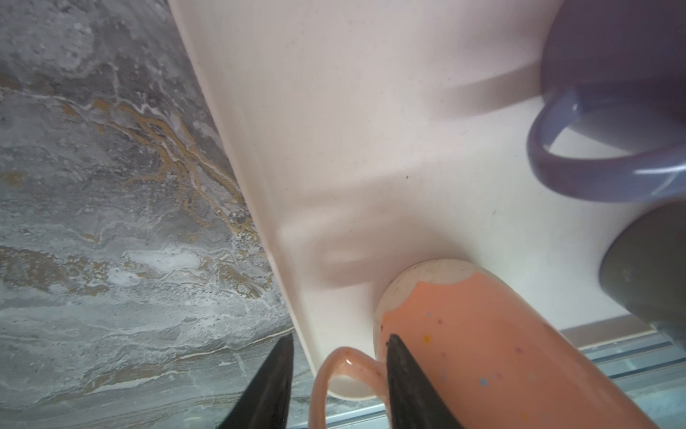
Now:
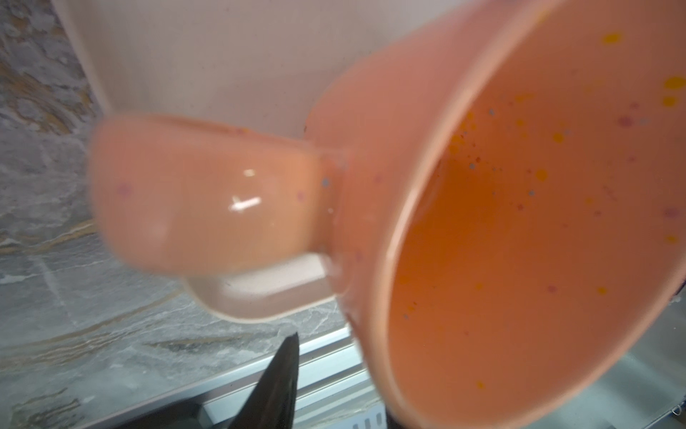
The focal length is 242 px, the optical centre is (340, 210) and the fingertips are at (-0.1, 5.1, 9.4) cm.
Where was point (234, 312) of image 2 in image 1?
[342, 393]
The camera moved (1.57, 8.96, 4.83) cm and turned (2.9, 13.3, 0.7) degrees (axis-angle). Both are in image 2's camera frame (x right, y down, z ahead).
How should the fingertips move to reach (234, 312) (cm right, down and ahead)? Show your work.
In image 1: (342, 393)
Lens distortion: small, but non-square pixels can throw off triangulation
Estimated depth ≈ 12.3 cm
Right of the camera ≈ -5.4 cm
Down from the camera ≈ 4.9 cm
Offset = (right, down, depth) - fingertips = (-5.4, 4.9, 12.3) - (-0.1, 5.1, 9.4) = (-5.3, -0.2, 2.9) cm
If I closed now, would that point be between the fingertips? no
